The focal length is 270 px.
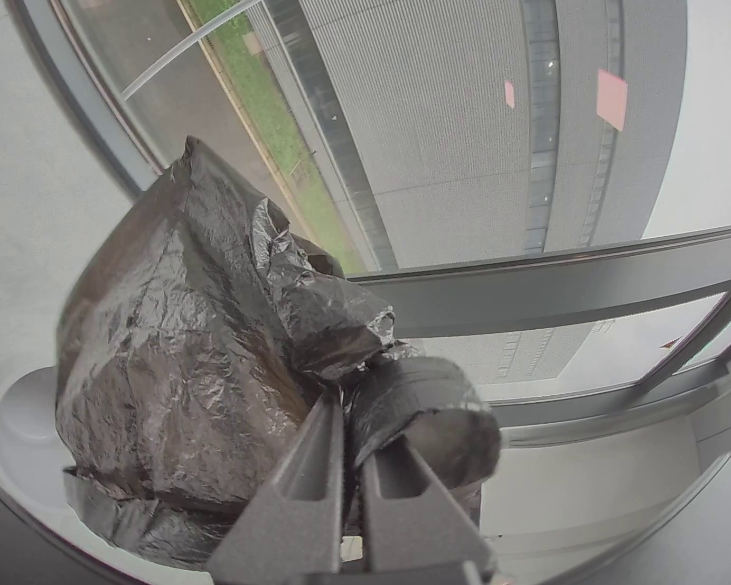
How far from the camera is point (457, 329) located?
634 mm

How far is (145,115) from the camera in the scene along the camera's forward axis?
41.0cm

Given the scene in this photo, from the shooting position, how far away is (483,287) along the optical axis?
2.151ft

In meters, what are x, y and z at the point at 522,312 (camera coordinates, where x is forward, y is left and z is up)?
(0.601, -0.367, -0.054)

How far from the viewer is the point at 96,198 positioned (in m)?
0.412

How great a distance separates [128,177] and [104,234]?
14.3cm

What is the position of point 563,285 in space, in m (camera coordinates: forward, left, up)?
(0.597, -0.487, 0.003)

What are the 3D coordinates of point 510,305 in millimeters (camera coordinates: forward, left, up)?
(615, -342, -38)

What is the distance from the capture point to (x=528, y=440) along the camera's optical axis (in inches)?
71.17

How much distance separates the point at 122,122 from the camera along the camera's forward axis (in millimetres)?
399

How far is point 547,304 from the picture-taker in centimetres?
59.1

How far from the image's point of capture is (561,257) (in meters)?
0.624

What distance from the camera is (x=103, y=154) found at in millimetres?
398
